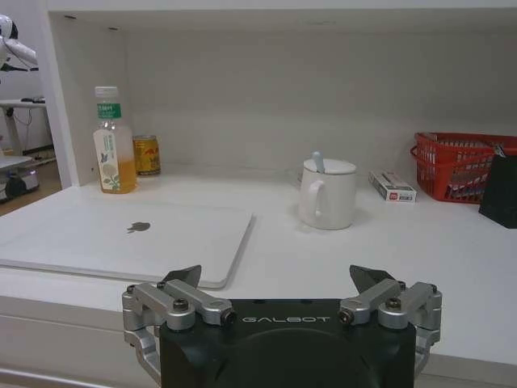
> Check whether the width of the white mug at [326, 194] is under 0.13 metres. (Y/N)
Y
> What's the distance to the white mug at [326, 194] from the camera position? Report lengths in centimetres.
Somewhere near 48.0 centimetres.
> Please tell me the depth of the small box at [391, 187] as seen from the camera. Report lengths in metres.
Somewhere near 0.640 metres.
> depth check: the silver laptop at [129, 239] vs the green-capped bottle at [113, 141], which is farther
The green-capped bottle sits farther back.
